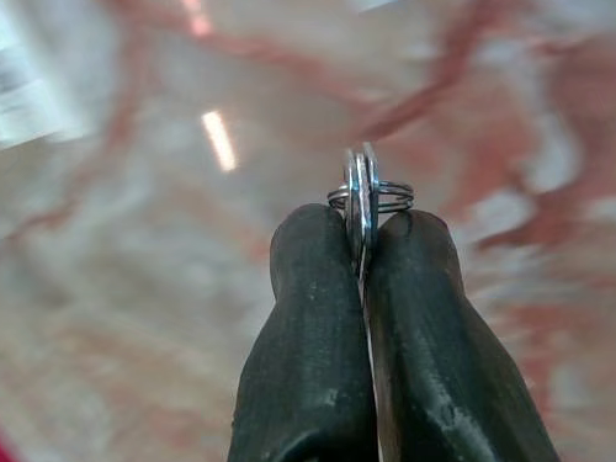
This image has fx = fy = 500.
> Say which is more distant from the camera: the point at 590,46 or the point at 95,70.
the point at 95,70
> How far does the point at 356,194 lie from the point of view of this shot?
8.9 cm
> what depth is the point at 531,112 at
21.9 cm
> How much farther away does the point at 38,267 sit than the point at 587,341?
19.4 cm
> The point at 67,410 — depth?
59.2 cm
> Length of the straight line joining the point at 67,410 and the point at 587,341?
56.3 cm
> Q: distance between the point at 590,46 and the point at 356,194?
16.5 cm
